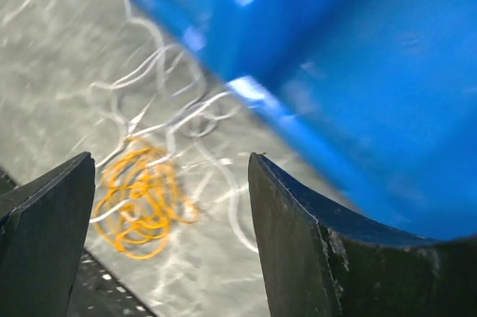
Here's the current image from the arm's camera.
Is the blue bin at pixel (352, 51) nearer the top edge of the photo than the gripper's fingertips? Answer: yes
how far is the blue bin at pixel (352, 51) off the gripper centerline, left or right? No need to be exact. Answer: right by 13cm
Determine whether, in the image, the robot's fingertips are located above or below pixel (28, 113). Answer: below
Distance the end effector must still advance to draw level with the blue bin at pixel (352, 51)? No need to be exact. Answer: approx. 14cm
